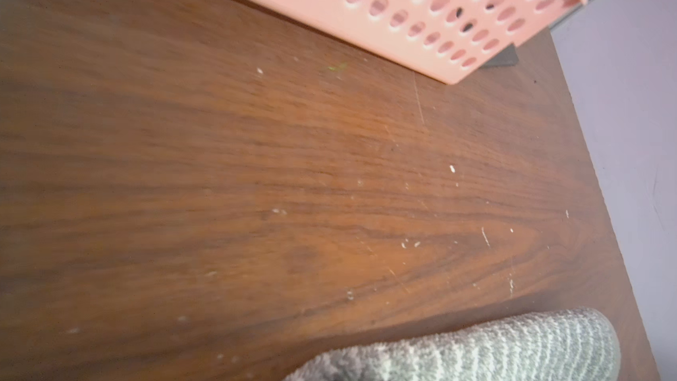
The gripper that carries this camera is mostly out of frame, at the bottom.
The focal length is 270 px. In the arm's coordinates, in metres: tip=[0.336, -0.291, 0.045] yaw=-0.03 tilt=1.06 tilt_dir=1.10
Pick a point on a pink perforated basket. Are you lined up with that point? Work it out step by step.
Pink perforated basket: pixel (437, 24)
Spot straight below the gripper: (354, 380)
Error right in the image ≈ 0.021 m
Error up in the image ≈ 0.160 m
Image right, in the arm's axes = (cos(yaw), sin(yaw)) = (cos(-0.03), sin(-0.03)) = (1.000, -0.030)
Image up, in the arm's axes = (-sin(yaw), cos(yaw)) = (0.030, 1.000)
Move = error right · image right + error up · image up = 0.021 · (1.000, -0.030) + 0.160 · (0.030, 1.000) = (0.026, 0.159) m
Target = tip + move = (0.336, -0.291) + (0.026, 0.159) = (0.362, -0.132) m
Distance to move = √(0.026² + 0.159²) = 0.161 m
Lined up (within 0.02 m)? 0.161 ≥ 0.02, so no
